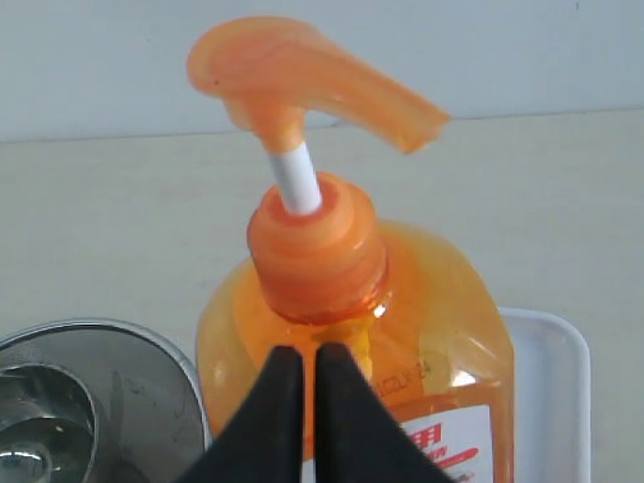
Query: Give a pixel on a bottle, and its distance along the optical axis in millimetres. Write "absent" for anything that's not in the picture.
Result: (442, 311), 178 mm
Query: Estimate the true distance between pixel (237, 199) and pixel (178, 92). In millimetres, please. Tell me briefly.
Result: Estimated: 155 mm.
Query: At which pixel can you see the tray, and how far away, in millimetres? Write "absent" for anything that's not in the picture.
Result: (550, 414), 377 mm
